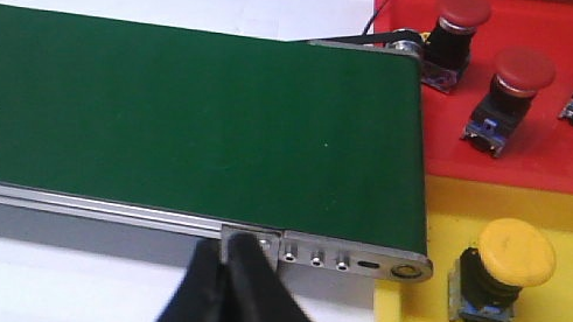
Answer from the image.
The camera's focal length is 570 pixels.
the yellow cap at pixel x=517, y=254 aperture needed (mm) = 36
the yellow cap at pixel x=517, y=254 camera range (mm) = 293
